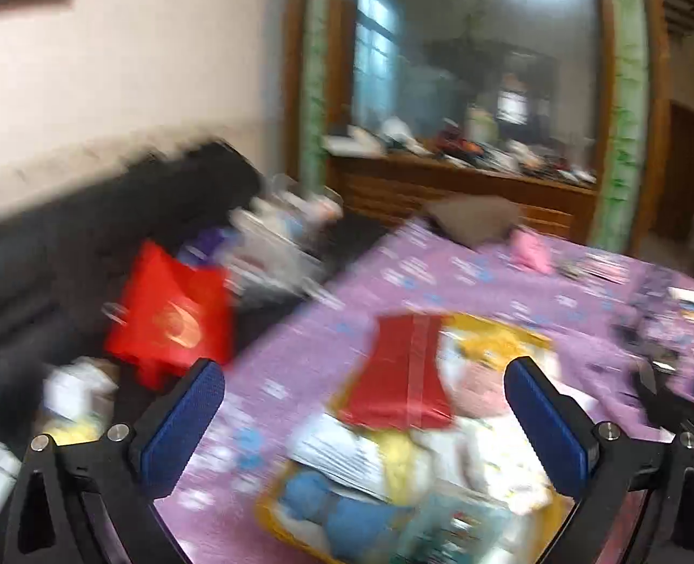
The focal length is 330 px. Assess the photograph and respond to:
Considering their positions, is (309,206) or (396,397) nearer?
(396,397)

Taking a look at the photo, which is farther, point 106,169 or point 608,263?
point 106,169

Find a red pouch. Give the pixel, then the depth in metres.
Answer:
[402, 374], 0.254 metres

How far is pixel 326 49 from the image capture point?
128.4cm

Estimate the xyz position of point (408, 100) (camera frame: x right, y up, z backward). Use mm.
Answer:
(290, 870, -1412)

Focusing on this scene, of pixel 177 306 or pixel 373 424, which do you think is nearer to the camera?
pixel 373 424

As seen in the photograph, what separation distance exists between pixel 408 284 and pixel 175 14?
57.56 inches

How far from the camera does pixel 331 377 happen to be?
12.89 inches

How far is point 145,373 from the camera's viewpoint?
2.131 feet

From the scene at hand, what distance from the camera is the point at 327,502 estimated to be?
0.616ft

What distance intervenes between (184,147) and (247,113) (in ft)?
1.485

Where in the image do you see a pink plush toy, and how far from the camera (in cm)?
(480,384), 25.7 cm

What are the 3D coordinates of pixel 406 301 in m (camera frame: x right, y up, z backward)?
(0.084, -0.028, -0.464)

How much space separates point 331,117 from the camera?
4.635 feet

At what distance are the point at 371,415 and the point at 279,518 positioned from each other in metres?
0.102

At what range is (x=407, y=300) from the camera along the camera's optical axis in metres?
0.468

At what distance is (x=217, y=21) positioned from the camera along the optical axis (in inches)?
44.66

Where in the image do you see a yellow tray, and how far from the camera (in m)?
(267, 504), 0.181 m

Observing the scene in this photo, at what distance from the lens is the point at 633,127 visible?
36.25 inches

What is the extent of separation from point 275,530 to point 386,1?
1.925 m
